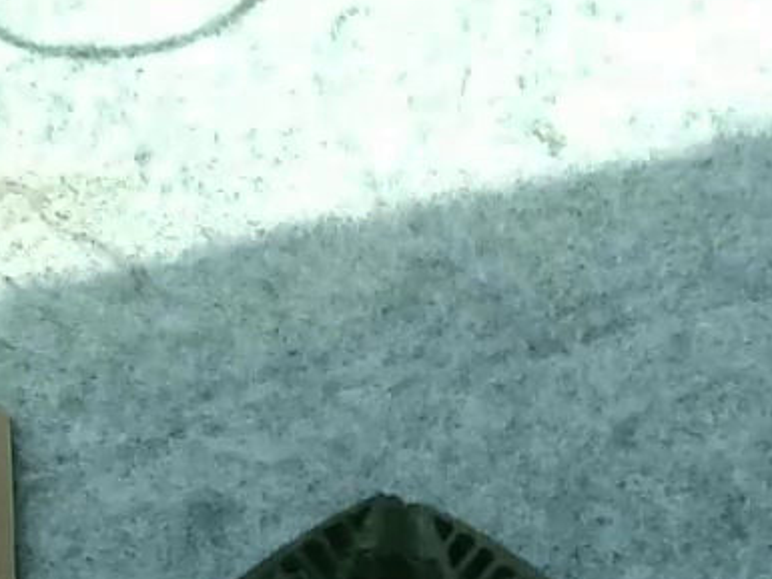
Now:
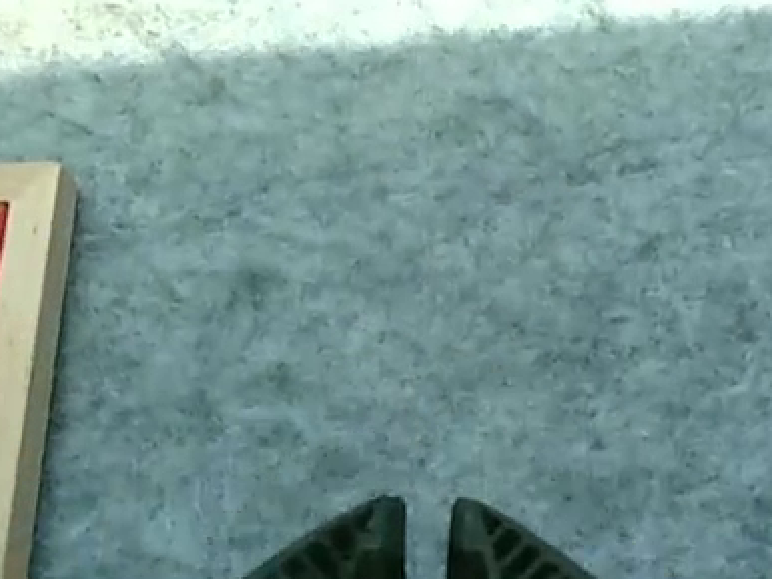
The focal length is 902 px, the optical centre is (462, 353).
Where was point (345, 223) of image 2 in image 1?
[297, 432]
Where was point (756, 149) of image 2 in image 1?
[734, 292]
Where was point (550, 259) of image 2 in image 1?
[519, 456]
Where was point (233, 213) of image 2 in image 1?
[177, 431]
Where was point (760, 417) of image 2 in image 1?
out of view
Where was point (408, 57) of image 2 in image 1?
[341, 215]
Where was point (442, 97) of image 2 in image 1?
[384, 263]
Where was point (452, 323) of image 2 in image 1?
hidden
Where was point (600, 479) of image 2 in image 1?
out of view
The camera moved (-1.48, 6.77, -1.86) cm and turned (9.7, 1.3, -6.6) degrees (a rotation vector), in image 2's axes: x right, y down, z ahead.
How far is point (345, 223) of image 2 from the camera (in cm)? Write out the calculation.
Same point in image 1: (297, 432)
Lens distortion: small
Corrected for the turn = (297, 432) rotated by (-9.7, -1.3, 6.6) degrees = (254, 568)
Shift in y = 568 - 223 = 345 px
Pixels from centre = 568 - 353 = 215 px
Depth = (focal length * move down - pixels from centre * move ahead) / shift = (902 * 6.77 - 215 * (-1.86)) / 345 = (6106.54 - (-399.9)) / 345 = 6506.44 / 345 = 18.9 cm
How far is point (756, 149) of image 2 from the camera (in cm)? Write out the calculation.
Same point in image 1: (734, 292)
Lens distortion: small
Corrected for the turn = (734, 292) rotated by (-9.7, -1.3, 6.6) degrees = (710, 475)
Shift in y = 475 - 149 = 326 px
Pixels from centre = 475 - 353 = 122 px
Depth = (focal length * move down - pixels from centre * move ahead) / shift = (902 * 6.77 - 122 * (-1.86)) / 326 = (6106.54 - (-226.92)) / 326 = 6333.46 / 326 = 19.4 cm
